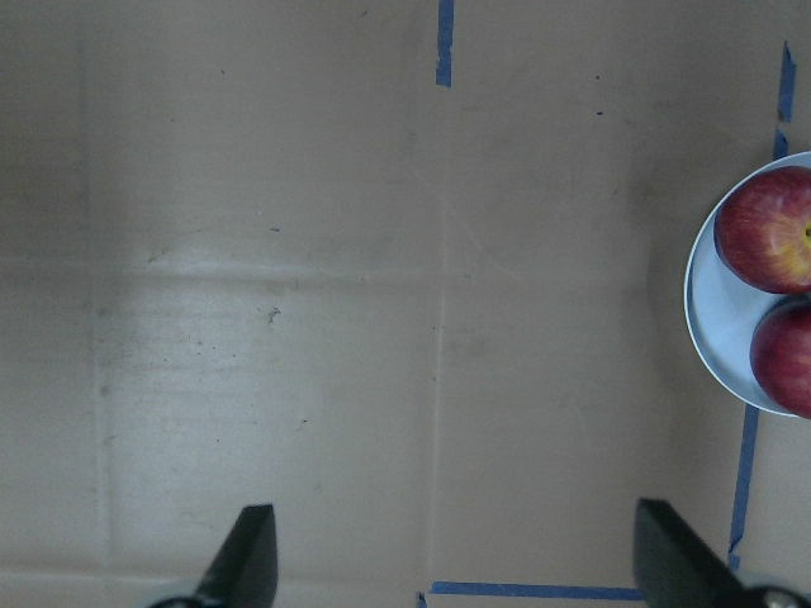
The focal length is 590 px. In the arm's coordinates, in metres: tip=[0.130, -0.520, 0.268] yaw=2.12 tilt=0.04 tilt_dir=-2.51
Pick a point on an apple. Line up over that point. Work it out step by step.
Apple: at (764, 218)
Going straight down, the gripper lands at: (429, 361)
Error right in the picture ≈ 0.201 m
Error up in the picture ≈ 0.093 m
Picture right, in the arm's axes = (cos(yaw), sin(yaw)) = (cos(2.12), sin(2.12)) = (-0.522, 0.853)
Picture up, in the arm's axes = (-sin(yaw), cos(yaw)) = (-0.853, -0.522)
Move = error right × picture right + error up × picture up = 0.201 × (-0.522, 0.853) + 0.093 × (-0.853, -0.522) = (-0.184, 0.123) m
Target = tip + move = (0.130, -0.520) + (-0.184, 0.123) = (-0.054, -0.397) m
Distance to move = √((-0.184)² + 0.123²) = 0.221 m
Lined up to begin with (within 0.02 m)? 0.221 ≥ 0.02, so no
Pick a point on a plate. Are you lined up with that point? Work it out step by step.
Plate: at (725, 309)
Going straight down, the gripper lands at: (429, 361)
Error right in the picture ≈ 0.210 m
Error up in the picture ≈ 0.033 m
Picture right, in the arm's axes = (cos(yaw), sin(yaw)) = (cos(2.12), sin(2.12)) = (-0.522, 0.853)
Picture up, in the arm's axes = (-sin(yaw), cos(yaw)) = (-0.853, -0.522)
Move = error right × picture right + error up × picture up = 0.210 × (-0.522, 0.853) + 0.033 × (-0.853, -0.522) = (-0.138, 0.162) m
Target = tip + move = (0.130, -0.520) + (-0.138, 0.162) = (-0.008, -0.358) m
Distance to move = √((-0.138)² + 0.162²) = 0.213 m
Lined up (within 0.02 m)? 0.213 ≥ 0.02, so no
